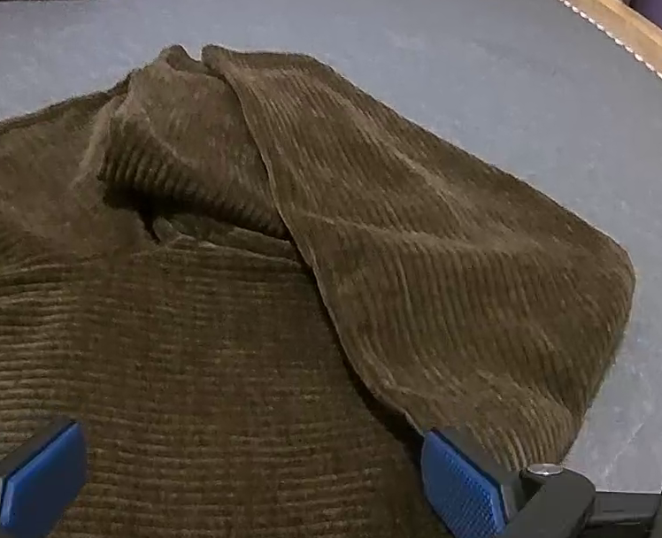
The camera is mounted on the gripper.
Operator: How far away does the surface at (578,397) sit from the point where this was shot? Answer in mm.
Robot: 326
Operator: Does the surface at (560,15) appear closer to the camera than the surface at (554,160) in this picture? Reply YES or NO.
Robot: NO.
Operator: What is the distance between the camera and the surface at (397,164)? Answer in mm.
Robot: 458
Operator: So which is further, the surface at (634,249) or the surface at (536,89)?
Robot: surface at (536,89)
Operator: Is the surface at (246,192) less than 990 millimetres away from where the picture was taken? Reply YES or NO.
Robot: YES.
Operator: how far apart the surface at (634,249) and the surface at (397,164)
Answer in mm.
Robot: 195
Operator: How far does the surface at (536,89) sit from the surface at (554,160)? Answer in mm.
Robot: 170
